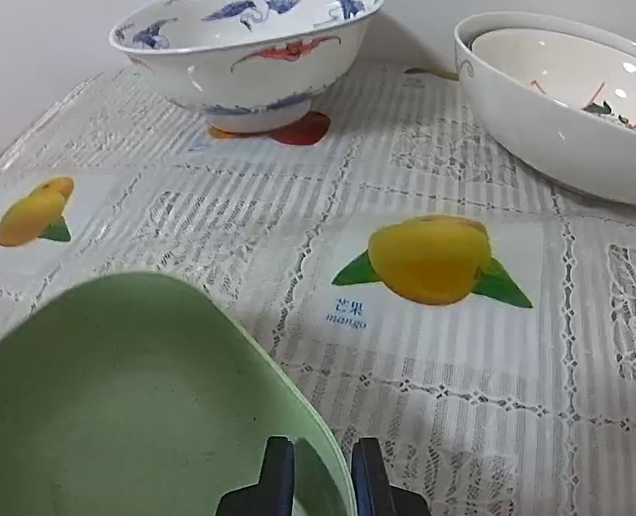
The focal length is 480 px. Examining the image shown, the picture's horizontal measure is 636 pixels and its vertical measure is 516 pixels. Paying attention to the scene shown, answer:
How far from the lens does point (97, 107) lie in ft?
1.238

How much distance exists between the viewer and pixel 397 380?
179 millimetres

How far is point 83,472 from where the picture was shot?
14.3 centimetres

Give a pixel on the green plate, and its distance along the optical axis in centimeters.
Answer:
(123,424), 15.3 centimeters

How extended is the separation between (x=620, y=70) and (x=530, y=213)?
0.183m

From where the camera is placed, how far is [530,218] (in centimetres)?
23.6

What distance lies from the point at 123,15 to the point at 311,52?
27.8cm

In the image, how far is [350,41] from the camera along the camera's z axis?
0.265 m

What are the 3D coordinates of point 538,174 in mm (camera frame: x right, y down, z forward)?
(137, -56, 275)

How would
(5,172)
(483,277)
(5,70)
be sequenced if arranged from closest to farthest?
(483,277)
(5,172)
(5,70)

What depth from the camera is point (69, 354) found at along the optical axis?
6.16 inches

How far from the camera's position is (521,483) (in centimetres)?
14.5

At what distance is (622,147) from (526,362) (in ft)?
0.379

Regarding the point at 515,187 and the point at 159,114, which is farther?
the point at 159,114

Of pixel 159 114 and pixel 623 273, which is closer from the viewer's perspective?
pixel 623 273

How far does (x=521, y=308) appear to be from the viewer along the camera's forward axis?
19.9cm

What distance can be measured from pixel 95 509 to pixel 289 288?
12.3 centimetres

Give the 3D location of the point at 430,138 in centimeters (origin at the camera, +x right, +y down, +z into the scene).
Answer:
(7.2, -8.0, 30.0)
